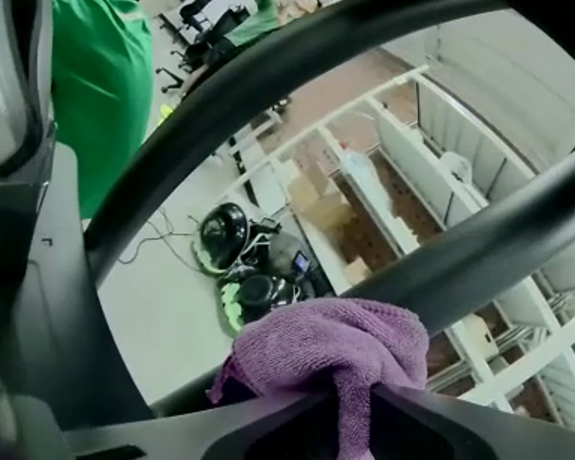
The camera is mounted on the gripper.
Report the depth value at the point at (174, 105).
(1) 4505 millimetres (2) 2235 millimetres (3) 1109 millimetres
(2) 2235 millimetres
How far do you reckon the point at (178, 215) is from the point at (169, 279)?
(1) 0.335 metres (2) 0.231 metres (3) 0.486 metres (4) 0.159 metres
(3) 0.486 metres
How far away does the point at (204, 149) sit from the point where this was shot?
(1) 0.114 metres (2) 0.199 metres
(2) 0.199 metres
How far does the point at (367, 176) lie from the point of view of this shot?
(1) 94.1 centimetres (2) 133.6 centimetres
(2) 133.6 centimetres
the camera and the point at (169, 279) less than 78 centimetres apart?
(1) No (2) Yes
(1) No
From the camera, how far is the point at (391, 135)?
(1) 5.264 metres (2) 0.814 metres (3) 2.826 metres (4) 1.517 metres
(4) 1.517 metres
